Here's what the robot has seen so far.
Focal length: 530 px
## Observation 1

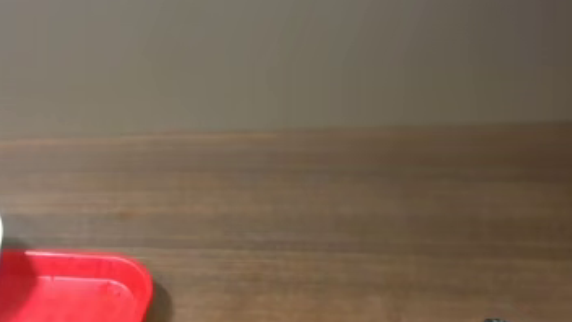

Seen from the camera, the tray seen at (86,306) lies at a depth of 35.5 cm.
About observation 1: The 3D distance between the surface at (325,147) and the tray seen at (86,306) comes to 31.0 cm.
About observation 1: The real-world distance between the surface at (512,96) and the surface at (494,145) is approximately 6.6 cm.
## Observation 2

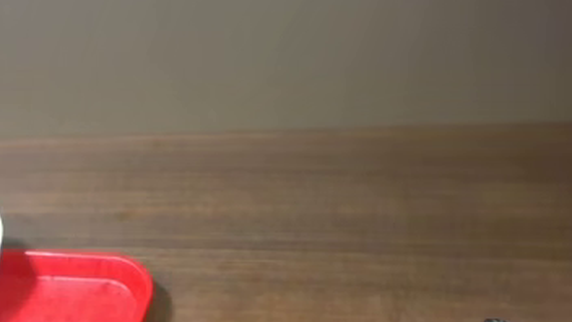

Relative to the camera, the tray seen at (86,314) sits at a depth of 34.9 cm.
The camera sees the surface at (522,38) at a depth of 56.4 cm.
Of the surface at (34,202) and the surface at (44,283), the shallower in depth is the surface at (44,283).
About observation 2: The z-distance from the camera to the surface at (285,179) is 51.6 cm.
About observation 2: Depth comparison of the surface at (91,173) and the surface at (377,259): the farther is the surface at (91,173).
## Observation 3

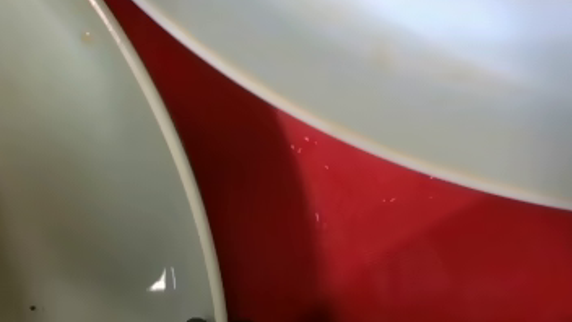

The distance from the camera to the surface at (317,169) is 9.1 cm.
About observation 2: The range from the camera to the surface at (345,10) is 54.8 cm.
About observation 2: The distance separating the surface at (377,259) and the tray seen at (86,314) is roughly 21.5 cm.
